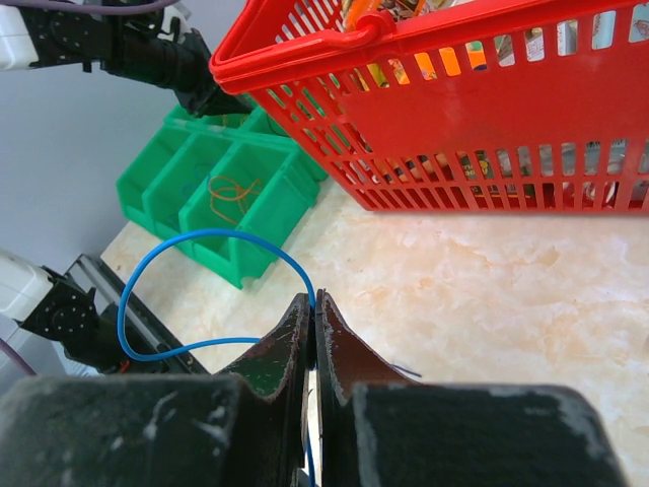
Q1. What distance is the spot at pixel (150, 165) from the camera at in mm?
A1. Approximately 702mm.

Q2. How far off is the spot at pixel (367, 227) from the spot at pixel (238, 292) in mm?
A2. About 186mm, straight-line.

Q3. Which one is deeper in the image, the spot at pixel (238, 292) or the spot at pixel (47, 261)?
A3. I think the spot at pixel (47, 261).

